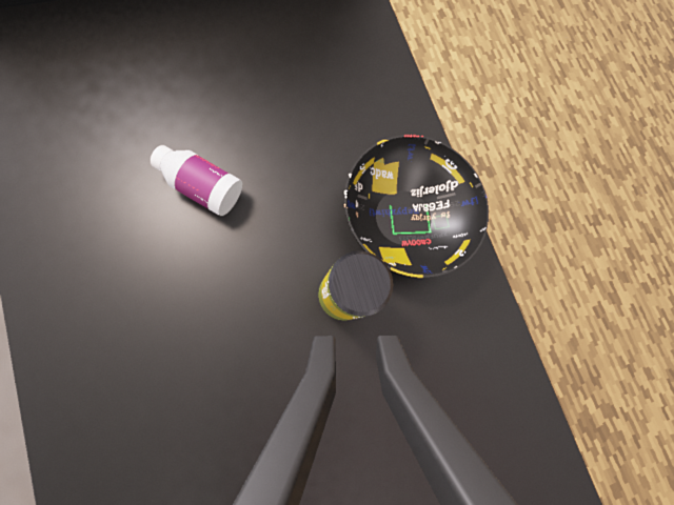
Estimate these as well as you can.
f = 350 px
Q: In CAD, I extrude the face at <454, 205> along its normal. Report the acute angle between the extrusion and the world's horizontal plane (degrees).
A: 49
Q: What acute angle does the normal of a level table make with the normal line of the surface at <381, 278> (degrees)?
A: 0
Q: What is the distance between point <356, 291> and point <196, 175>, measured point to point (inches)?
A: 9
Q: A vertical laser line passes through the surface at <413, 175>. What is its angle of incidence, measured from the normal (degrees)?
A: 38
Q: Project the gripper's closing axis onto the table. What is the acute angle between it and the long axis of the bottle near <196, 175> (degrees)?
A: 30
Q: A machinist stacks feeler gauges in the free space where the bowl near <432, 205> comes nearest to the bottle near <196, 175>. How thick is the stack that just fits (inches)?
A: 5
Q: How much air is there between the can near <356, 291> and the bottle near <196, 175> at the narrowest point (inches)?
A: 6
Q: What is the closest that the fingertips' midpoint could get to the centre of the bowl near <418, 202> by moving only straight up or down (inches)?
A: 8
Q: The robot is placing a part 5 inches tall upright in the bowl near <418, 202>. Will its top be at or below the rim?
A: nope
